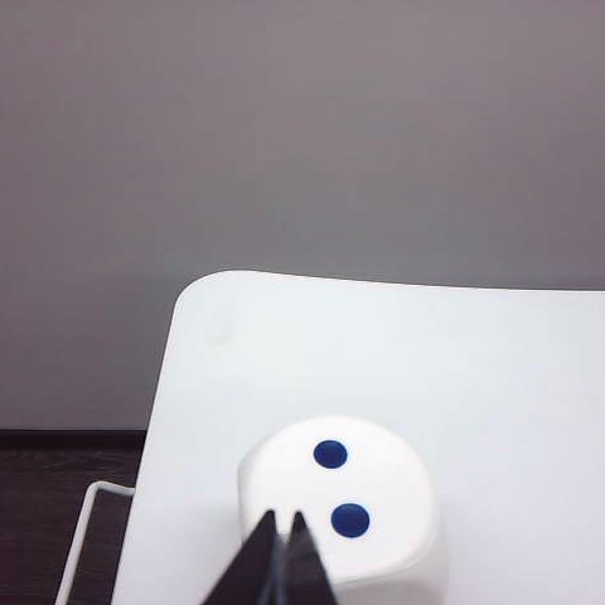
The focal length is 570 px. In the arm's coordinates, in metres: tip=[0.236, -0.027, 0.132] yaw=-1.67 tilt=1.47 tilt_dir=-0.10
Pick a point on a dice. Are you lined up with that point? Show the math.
Dice: at (383, 484)
Where the gripper would land, going straight down: below the image
Gap right in the image ≈ 0.031 m
Gap up in the image ≈ 0.095 m
Image right, in the arm's axes = (cos(yaw), sin(yaw)) = (cos(-1.67), sin(-1.67)) = (-0.099, -0.995)
Image up, in the arm's axes = (-sin(yaw), cos(yaw)) = (0.995, -0.099)
Move = gap right * image right + gap up * image up = 0.031 * (-0.099, -0.995) + 0.095 * (0.995, -0.099) = (0.091, -0.040) m
New position = tip + move = (0.236, -0.027) + (0.091, -0.040) = (0.327, -0.067) m
Length of the move = sqrt(0.091^2 + (-0.040)^2) = 0.099 m
Lined up (within 0.02 m)? 0.099 >= 0.02, so no
